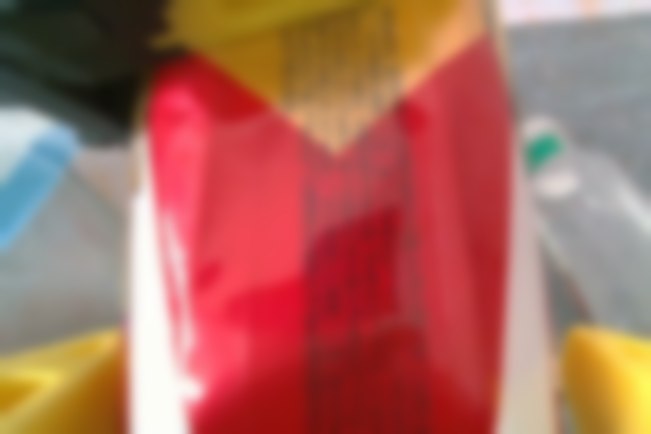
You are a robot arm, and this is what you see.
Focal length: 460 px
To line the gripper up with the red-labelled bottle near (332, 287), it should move 0 cm left and 3 cm up.
